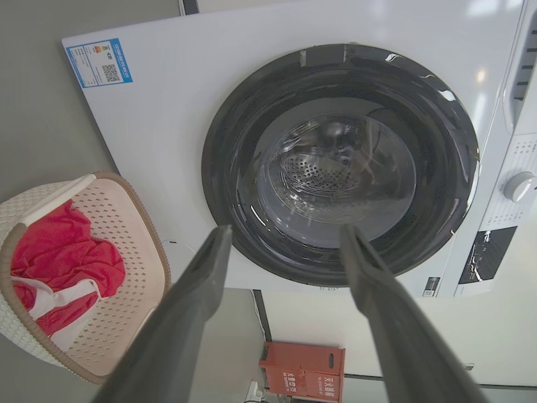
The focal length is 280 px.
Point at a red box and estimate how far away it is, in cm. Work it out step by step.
Pixel: (303, 372)
Opposite edges: (263, 368), (343, 375)
Span in the image = sqrt((343 - 263)^2 + (375 - 368)^2) = 80 px
Actual span ≈ 48.4 cm
Distance from the camera = focal length * actual span / span in the image = 280 * 48.4 / 80 = 169.4 cm
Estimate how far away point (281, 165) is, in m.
0.566
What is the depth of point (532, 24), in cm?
36.7
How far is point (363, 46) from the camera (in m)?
0.401
